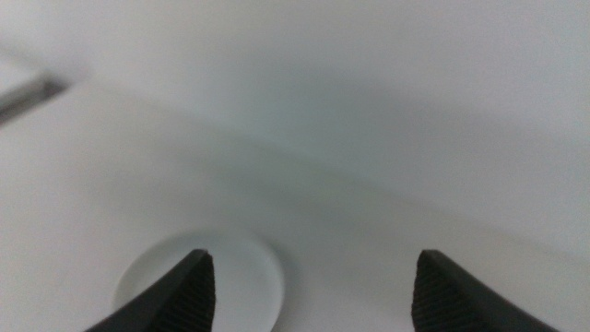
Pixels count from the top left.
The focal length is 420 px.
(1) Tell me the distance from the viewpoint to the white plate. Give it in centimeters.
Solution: Estimated at 49.7cm.
